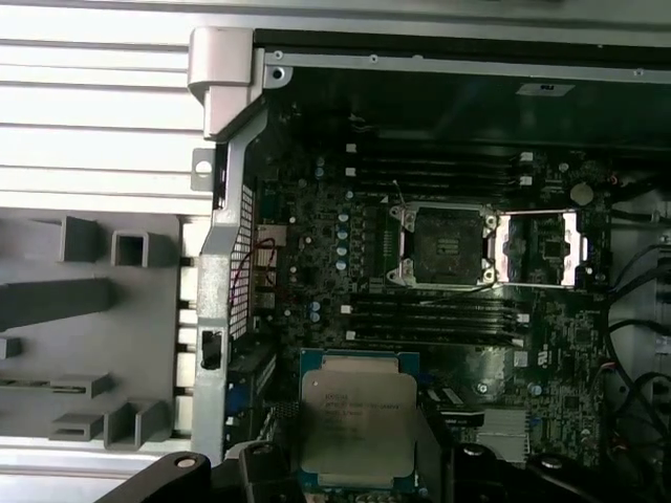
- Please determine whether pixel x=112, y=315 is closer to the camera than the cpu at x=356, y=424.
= No.
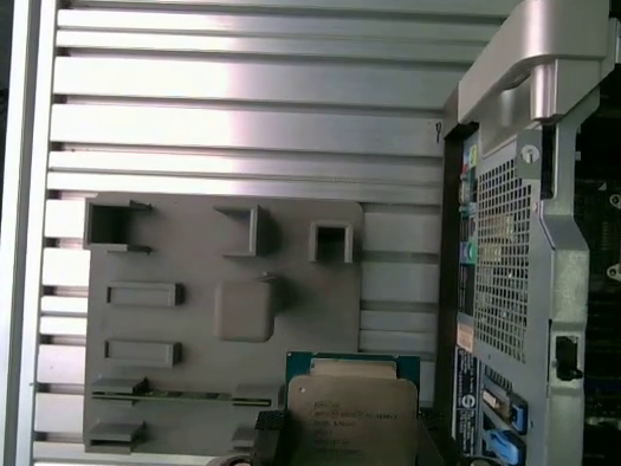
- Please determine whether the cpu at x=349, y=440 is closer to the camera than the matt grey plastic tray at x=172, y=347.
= Yes.
